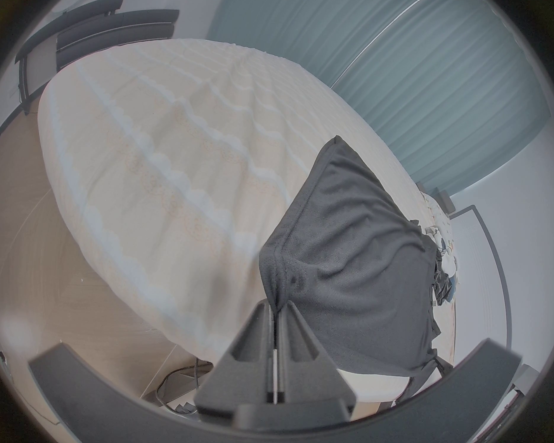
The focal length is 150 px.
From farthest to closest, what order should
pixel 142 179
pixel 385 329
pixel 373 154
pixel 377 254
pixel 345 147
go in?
pixel 373 154, pixel 345 147, pixel 377 254, pixel 385 329, pixel 142 179

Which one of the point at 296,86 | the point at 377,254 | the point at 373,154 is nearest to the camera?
the point at 377,254

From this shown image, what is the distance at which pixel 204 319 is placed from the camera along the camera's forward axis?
0.092 m

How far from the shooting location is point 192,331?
87mm

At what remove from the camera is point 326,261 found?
0.153m

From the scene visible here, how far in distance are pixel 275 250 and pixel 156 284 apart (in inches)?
3.82

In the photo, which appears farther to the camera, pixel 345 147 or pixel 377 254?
pixel 345 147

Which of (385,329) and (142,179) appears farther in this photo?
(385,329)

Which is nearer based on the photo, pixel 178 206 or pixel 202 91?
pixel 178 206

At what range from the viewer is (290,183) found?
7.23 inches

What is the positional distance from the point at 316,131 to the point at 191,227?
319 millimetres

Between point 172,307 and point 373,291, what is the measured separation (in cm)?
22.8

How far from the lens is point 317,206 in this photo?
0.584 ft

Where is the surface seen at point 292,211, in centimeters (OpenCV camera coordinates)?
(1.7, -1.1, 16.0)

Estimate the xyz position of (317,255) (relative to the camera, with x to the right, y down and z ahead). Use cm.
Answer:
(4.0, 3.4, 15.0)

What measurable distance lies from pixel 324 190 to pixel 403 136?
165.5 cm

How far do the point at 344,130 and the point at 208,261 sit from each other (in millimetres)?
550

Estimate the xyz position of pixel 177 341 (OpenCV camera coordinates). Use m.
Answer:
(-0.077, 0.093, 0.085)

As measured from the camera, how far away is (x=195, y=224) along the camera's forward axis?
0.366ft

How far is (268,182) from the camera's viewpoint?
0.541ft

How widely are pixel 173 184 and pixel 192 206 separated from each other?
0.027 meters

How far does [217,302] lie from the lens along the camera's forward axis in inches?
3.94

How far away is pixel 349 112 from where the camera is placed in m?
0.714
